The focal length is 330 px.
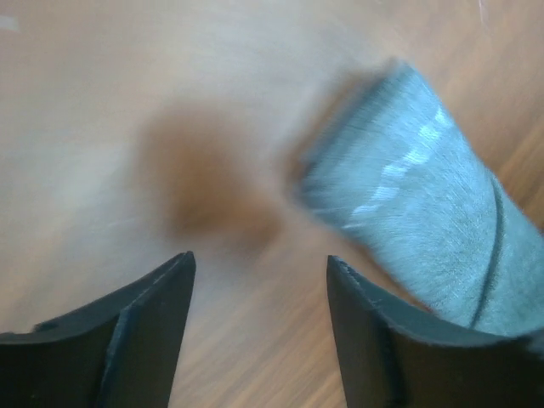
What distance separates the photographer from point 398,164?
151 millimetres

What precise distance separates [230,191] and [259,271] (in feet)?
0.164

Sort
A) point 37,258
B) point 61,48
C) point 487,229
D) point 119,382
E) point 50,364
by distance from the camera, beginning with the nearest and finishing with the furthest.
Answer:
point 50,364 < point 119,382 < point 61,48 < point 37,258 < point 487,229

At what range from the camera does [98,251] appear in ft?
0.548

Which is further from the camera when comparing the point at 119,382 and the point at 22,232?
the point at 22,232

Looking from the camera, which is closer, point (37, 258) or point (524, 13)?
point (37, 258)

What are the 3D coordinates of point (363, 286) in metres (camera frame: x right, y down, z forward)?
(0.027, 0.025, 0.103)

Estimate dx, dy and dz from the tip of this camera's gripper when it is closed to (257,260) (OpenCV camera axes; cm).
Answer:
(-0.3, 0.6, 4.0)

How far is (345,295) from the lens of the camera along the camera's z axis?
0.358 feet

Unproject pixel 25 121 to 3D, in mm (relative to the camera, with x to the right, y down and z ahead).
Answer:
(-112, -38, 145)

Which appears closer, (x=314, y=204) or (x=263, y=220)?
(x=314, y=204)

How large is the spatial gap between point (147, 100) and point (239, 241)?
3.33 inches

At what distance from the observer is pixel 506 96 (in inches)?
7.80

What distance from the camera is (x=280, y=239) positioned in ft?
0.618

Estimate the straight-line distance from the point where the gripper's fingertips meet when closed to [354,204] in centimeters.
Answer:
5.1

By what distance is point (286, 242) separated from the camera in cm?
19.0

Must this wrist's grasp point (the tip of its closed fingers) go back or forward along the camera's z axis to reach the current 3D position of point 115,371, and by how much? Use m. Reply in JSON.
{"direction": "back", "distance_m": 0.073}

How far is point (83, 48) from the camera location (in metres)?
0.143

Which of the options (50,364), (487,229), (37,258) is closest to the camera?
(50,364)

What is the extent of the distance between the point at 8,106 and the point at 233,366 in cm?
17.9

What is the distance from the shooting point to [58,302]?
0.169m

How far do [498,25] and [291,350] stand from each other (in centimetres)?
22.8

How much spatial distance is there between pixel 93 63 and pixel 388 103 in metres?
0.131

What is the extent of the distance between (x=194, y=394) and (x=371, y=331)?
0.167 meters

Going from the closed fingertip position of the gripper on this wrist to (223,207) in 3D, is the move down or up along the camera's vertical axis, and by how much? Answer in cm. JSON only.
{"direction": "up", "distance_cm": 2.4}

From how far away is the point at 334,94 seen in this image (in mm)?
174

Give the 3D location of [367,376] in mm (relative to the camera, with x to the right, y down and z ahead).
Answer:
(23, 43, 84)
